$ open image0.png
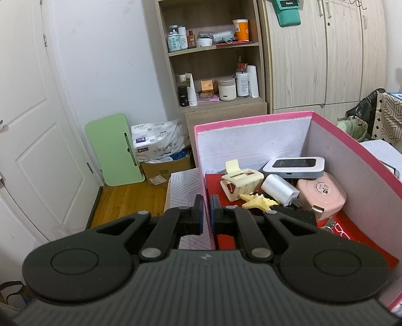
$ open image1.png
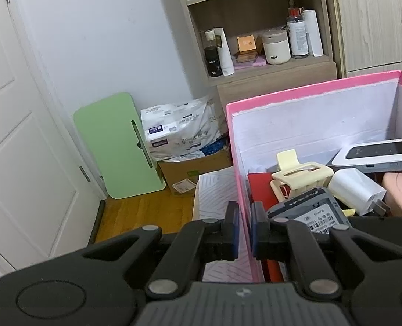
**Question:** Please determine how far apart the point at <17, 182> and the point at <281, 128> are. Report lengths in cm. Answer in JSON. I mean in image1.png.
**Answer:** {"value_cm": 112.2}

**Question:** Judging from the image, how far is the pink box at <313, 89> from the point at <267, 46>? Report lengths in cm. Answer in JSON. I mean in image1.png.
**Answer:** {"value_cm": 76.9}

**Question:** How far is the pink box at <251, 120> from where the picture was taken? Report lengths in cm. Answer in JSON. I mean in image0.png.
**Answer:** {"value_cm": 27.3}

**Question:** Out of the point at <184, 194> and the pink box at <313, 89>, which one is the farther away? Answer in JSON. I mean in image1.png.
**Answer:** {"value": "point at <184, 194>"}

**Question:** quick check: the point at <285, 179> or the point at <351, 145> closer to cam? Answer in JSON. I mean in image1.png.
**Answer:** {"value": "point at <285, 179>"}

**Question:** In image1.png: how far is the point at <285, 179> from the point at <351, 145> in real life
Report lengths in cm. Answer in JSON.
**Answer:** {"value_cm": 11.5}

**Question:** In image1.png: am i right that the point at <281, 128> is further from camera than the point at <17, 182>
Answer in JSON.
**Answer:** {"value": false}

